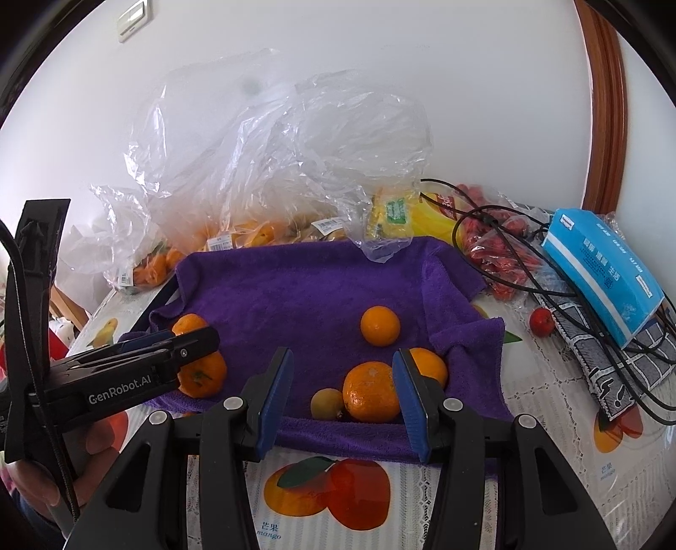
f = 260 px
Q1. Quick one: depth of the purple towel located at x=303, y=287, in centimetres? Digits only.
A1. 28.8

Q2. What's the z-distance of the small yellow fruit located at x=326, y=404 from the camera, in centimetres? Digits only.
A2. 15.9

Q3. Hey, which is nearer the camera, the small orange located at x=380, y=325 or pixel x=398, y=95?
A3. pixel x=398, y=95

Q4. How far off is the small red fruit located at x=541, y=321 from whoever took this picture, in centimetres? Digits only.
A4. 18.5

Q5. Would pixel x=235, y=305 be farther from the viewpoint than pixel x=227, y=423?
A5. Yes.

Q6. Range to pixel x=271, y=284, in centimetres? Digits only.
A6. 30.1

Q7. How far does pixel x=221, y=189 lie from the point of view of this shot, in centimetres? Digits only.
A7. 26.6

